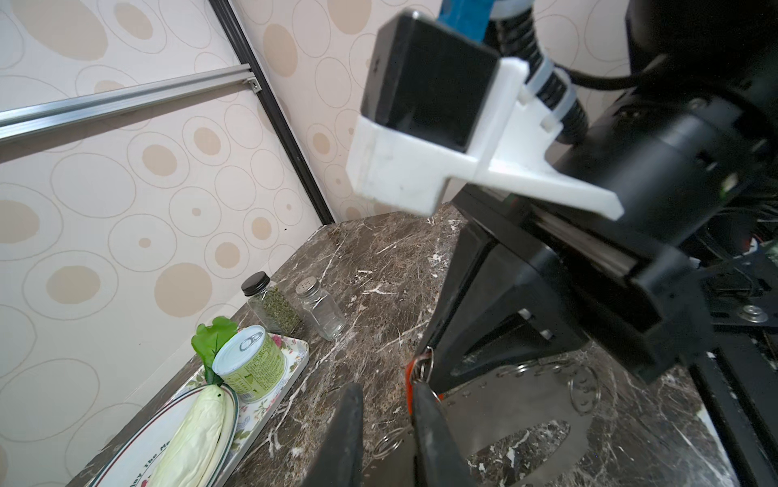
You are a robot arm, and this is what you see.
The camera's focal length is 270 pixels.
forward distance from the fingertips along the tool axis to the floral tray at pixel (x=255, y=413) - 16.5 centimeters.
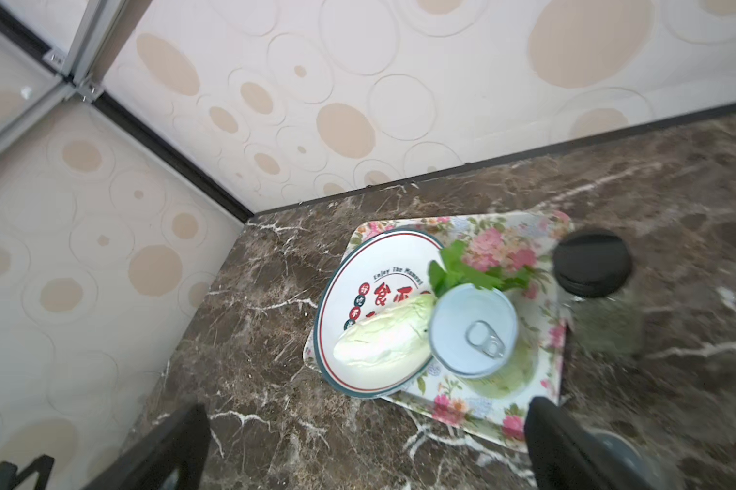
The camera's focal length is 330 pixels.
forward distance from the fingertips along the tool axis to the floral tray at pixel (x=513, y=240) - 24.7 centimeters.
